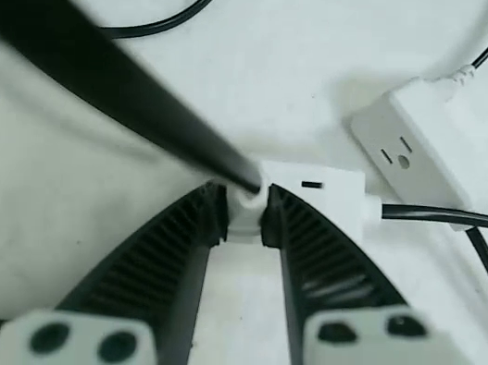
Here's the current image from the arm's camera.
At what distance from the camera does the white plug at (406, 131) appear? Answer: 6 inches
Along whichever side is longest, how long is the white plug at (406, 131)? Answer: 2 inches
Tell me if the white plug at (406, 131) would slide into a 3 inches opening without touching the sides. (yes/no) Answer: yes
